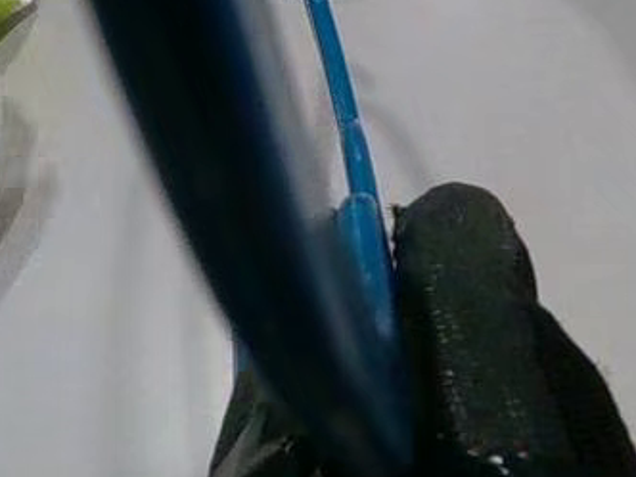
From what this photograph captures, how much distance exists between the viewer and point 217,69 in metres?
0.062

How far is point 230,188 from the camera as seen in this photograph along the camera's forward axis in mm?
65

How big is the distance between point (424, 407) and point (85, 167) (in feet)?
0.692

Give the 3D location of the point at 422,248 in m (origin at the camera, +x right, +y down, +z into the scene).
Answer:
(0.010, 0.001, 0.077)

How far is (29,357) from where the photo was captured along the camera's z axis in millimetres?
200

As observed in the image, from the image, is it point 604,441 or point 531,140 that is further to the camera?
point 531,140

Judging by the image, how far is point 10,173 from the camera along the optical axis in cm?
26.2

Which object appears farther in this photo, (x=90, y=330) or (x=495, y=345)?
(x=90, y=330)

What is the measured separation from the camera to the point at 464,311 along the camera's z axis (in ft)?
0.225

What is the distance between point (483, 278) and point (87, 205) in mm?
189

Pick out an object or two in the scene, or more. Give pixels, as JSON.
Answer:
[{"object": "blue hanger", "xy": [163, 56]}]

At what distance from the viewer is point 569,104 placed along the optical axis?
0.734ft

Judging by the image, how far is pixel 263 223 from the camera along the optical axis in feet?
0.220

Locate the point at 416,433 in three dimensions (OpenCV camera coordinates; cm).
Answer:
(0.8, 1.6, 6.4)

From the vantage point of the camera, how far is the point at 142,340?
0.196 meters

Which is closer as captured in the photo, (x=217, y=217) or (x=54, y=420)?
(x=217, y=217)

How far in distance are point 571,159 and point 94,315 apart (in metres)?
0.133

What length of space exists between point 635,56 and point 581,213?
7.6 cm
